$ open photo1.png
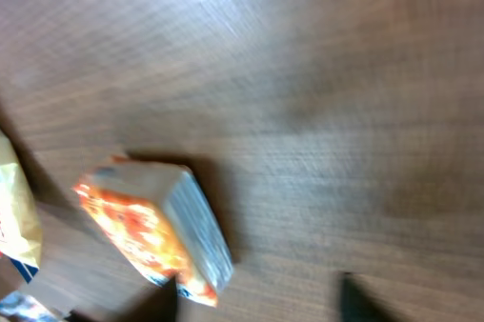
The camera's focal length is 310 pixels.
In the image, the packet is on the left.
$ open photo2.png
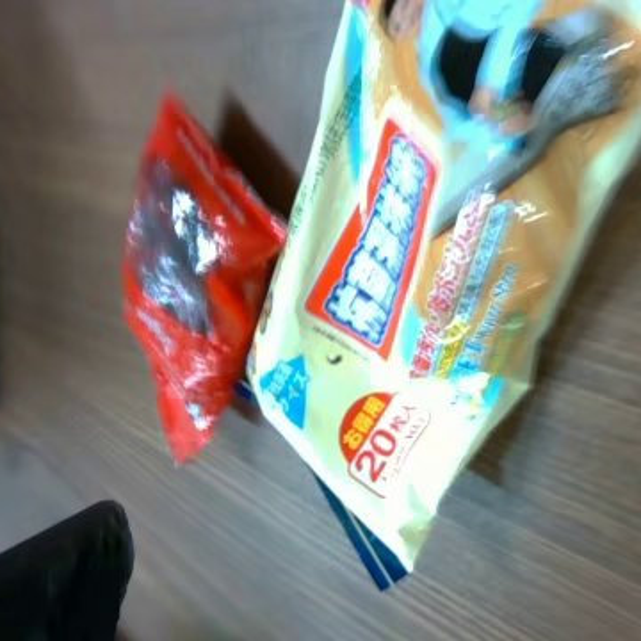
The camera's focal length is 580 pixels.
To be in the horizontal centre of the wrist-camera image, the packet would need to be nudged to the left.
